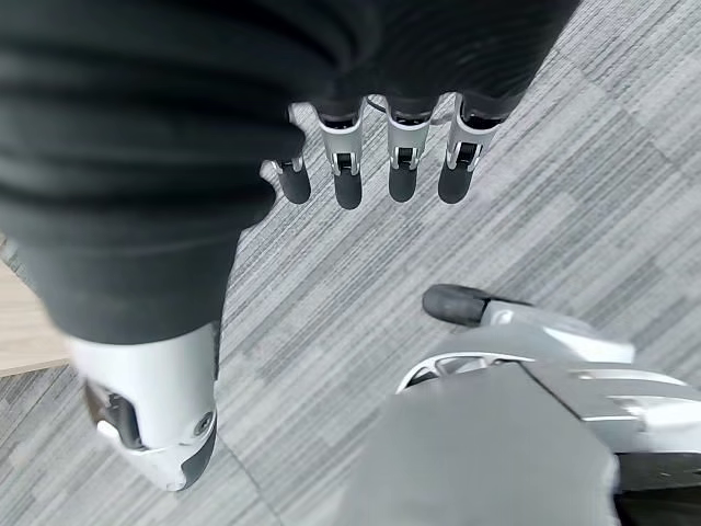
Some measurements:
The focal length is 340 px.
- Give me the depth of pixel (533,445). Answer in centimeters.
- 13.5 centimeters
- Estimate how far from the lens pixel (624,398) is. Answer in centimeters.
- 16.2 centimeters
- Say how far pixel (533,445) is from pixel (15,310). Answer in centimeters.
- 88.9 centimeters
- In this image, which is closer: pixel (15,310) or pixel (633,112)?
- Pixel (633,112)
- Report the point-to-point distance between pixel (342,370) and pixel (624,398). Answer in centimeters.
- 51.1 centimeters
